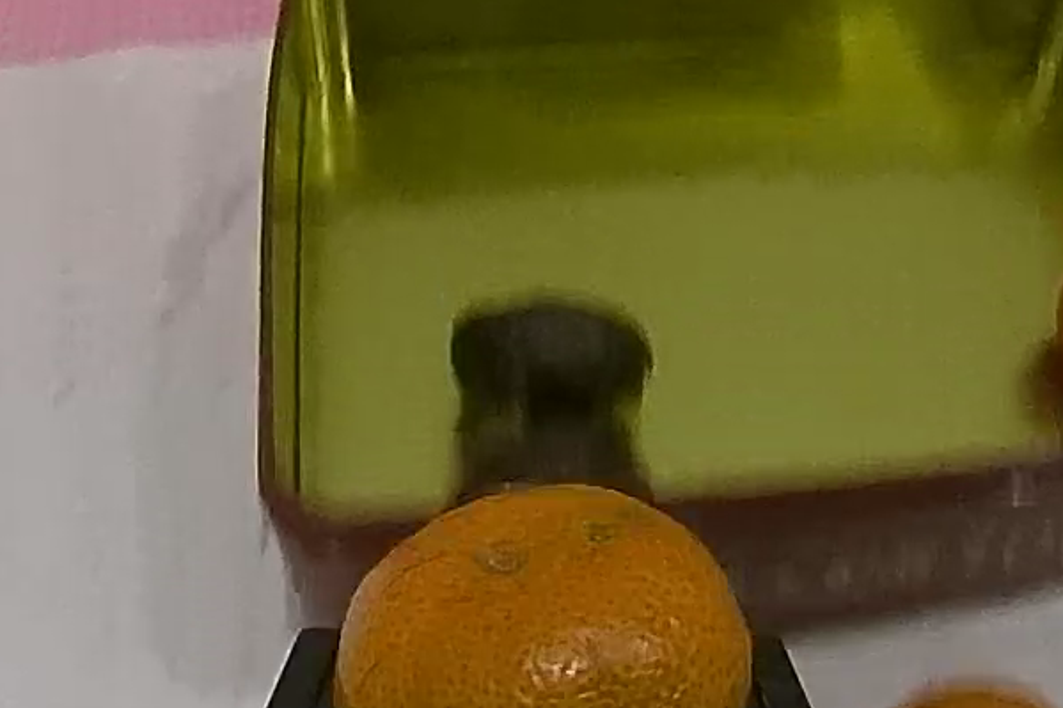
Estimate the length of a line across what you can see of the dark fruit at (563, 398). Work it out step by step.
Actual size ≈ 3.3 cm
Edges: (459, 400), (642, 397)
Apparent size = √((642 − 459)² + (400 − 397)²) = 183 px
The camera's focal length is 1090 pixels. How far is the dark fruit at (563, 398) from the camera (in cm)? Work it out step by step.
Distance = focal length × actual size / apparent size = 1090 × 3.3 / 183 = 19.7 cm
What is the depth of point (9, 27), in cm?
30.7
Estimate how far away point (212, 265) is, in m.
0.243
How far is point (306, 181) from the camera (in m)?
0.257
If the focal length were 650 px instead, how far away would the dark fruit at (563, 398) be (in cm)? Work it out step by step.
Distance = focal length × actual size / apparent size = 650 × 3.3 / 183 = 11.7 cm
